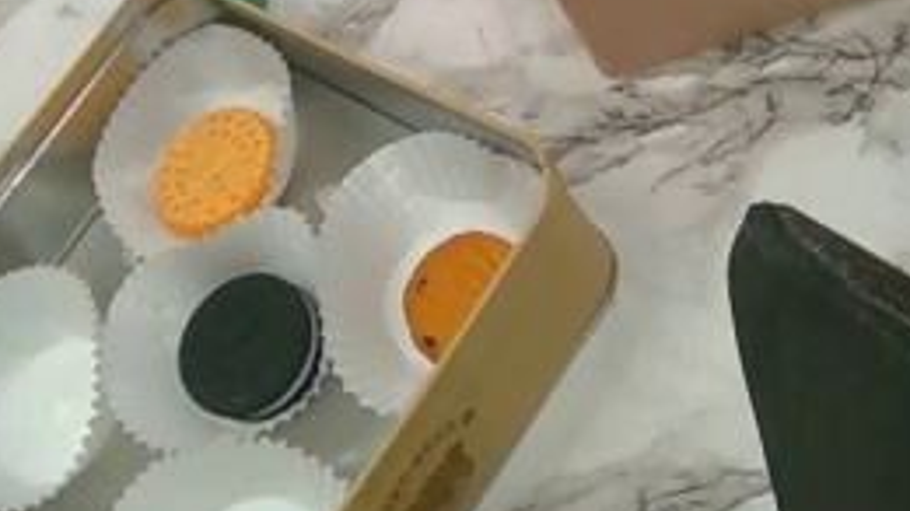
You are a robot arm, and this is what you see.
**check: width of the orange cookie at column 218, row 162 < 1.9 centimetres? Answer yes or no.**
No

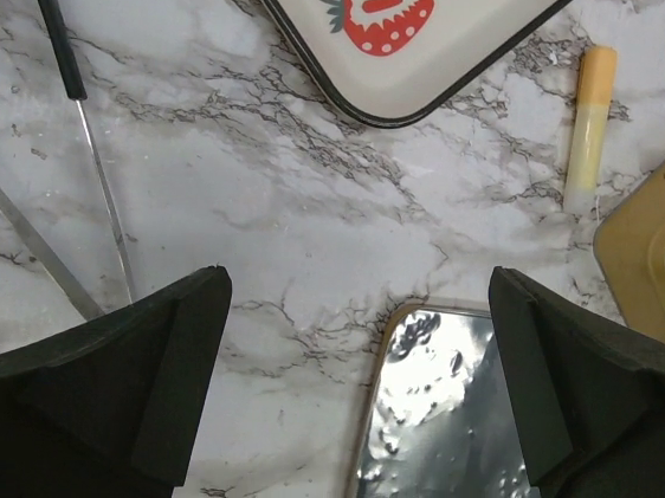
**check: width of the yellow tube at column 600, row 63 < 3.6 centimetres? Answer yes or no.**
Yes

